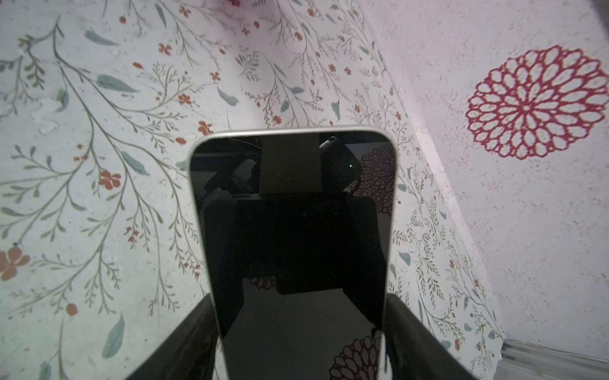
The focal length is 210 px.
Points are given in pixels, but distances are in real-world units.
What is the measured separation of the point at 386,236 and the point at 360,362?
70 mm

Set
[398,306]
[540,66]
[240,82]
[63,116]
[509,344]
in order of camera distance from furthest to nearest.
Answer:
[509,344]
[540,66]
[240,82]
[63,116]
[398,306]

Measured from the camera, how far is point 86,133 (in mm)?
184

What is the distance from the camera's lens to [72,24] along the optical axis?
0.198 meters

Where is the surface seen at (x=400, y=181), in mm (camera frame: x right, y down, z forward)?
(187, -9, 407)

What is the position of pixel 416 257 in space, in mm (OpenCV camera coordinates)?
(202, 117, 374)

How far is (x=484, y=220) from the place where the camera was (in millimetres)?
468

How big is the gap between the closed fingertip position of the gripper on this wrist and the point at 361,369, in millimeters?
56

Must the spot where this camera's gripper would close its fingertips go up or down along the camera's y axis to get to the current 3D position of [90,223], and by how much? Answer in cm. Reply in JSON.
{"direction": "up", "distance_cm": 2.3}

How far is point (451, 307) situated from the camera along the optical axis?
39.0 cm

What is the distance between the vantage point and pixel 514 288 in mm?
460

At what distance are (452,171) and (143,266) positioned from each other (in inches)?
22.77

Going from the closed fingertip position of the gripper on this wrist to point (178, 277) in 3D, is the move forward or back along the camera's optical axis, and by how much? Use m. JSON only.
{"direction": "forward", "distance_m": 0.097}

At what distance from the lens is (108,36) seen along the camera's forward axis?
0.693 ft

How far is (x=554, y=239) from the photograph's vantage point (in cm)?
39.4

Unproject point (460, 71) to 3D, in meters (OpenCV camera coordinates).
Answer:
(0.319, -0.216, 0.427)

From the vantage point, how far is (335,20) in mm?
431

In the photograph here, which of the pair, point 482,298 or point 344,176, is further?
point 482,298

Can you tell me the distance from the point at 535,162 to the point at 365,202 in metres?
0.493

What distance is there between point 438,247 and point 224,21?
0.510 meters

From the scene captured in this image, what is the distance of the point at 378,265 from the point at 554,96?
48.3 centimetres

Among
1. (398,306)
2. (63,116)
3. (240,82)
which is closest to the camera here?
(398,306)

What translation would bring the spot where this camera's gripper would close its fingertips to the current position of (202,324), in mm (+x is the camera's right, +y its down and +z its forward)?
(-37, -3, -17)

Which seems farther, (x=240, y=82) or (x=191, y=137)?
(x=240, y=82)

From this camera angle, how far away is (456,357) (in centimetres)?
36.3

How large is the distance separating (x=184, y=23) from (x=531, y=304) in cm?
77.4

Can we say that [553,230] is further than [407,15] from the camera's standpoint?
No
